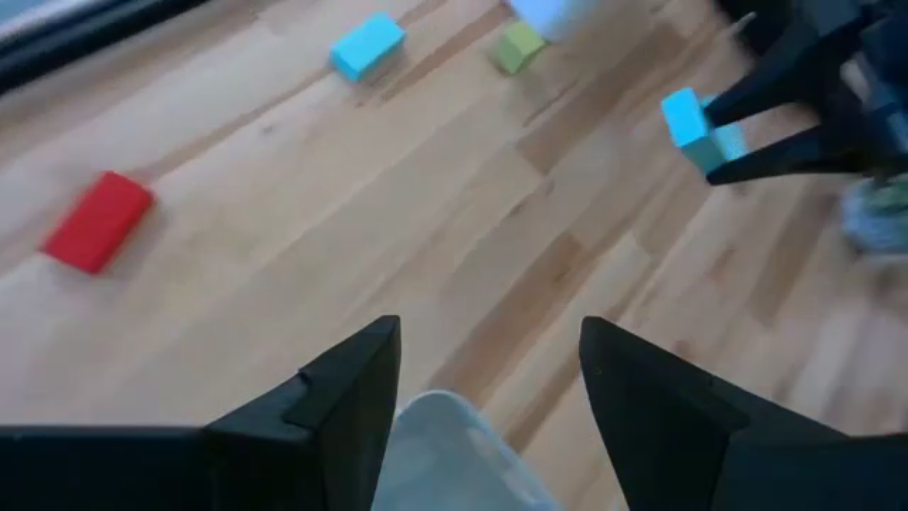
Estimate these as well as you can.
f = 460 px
1. Splitting the image with a vertical line between the teal block seen at (366, 44) and the small yellow-green cube seen at (521, 43), is the small yellow-green cube seen at (521, 43) in the right or left part?
Right
2. If the arm swaps the places of the small yellow-green cube seen at (521, 43) and the teal block seen at (366, 44), which way does the small yellow-green cube seen at (521, 43) travel in the image, left or right?
Left
